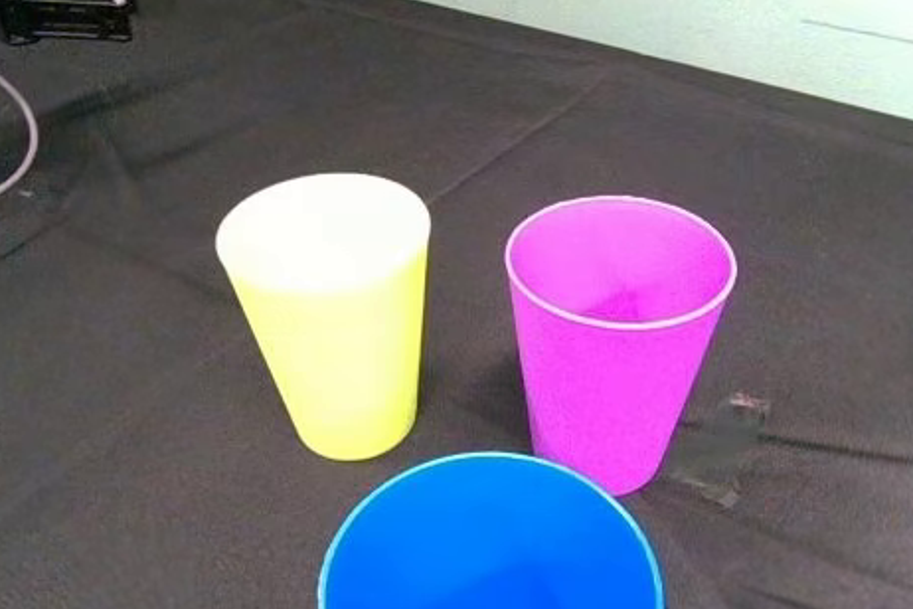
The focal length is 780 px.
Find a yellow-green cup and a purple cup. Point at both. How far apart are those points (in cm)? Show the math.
Yellow-green cup: at (323, 252), depth ≈ 26.0 cm
Purple cup: at (621, 281), depth ≈ 25.6 cm
Difference across the image ≈ 9.9 cm
Depth difference = 26.0 − 25.6 = 0.4 cm
Straight-line distance = √(difference across the image² + depth difference²) = √(9.9² + 0.4²) = 9.9 cm
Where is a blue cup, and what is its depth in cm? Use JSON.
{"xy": [491, 594], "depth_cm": 18.5}
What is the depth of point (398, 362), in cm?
24.7
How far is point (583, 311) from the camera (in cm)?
26.3
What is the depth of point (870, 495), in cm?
25.8
